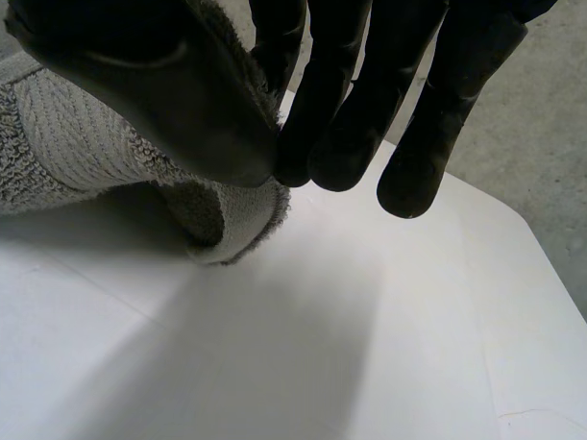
Which is farther away in this picture, the surface at (39, 405) or the surface at (203, 300)? The surface at (203, 300).
Work out how far the surface at (295, 325) is from the camera's viewpoint. Round it. 8 in.
I'm trying to figure out if the surface at (15, 80) or the surface at (373, 421) is closer to the camera. Which? The surface at (15, 80).
Guess how far the surface at (565, 137) is from the lens. Round it. 22 in.
Range to the surface at (452, 192)? Round it. 21 in.
Kindly provide the distance between the surface at (15, 80) and the surface at (452, 192). Round it. 20 in.
